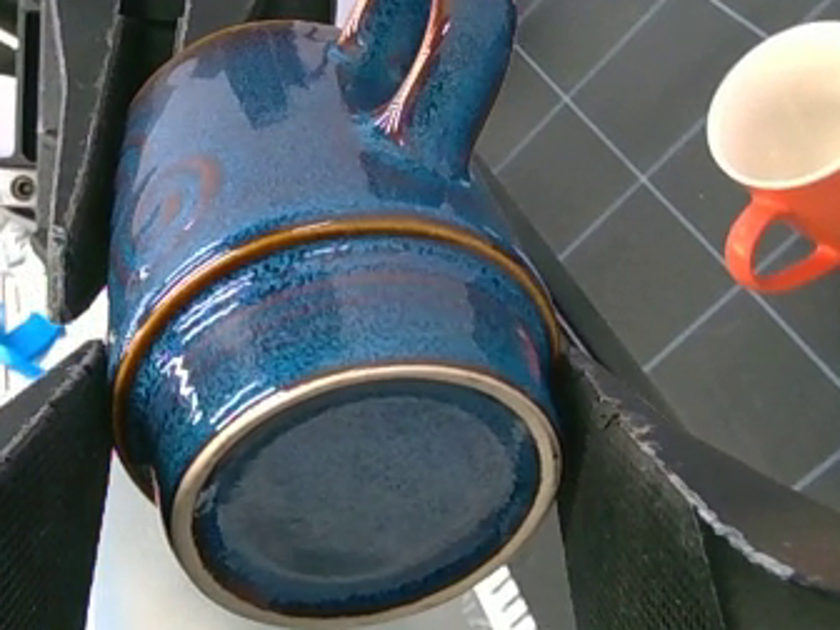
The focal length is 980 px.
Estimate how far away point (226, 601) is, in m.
0.131
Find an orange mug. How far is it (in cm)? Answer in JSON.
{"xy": [818, 126], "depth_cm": 46.1}
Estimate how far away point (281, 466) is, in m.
0.119
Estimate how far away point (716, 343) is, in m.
0.516
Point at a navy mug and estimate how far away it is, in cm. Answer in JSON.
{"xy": [336, 346], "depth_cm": 11.3}
